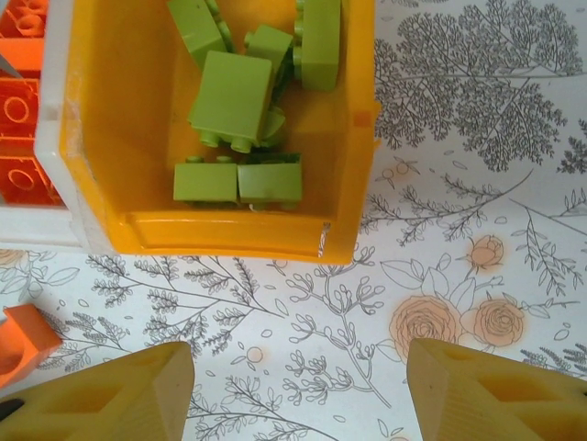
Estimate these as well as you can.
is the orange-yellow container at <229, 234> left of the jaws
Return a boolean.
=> True
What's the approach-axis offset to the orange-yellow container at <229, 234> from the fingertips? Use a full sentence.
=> The approach depth from the fingertips to the orange-yellow container at <229, 234> is about 0.081 m.
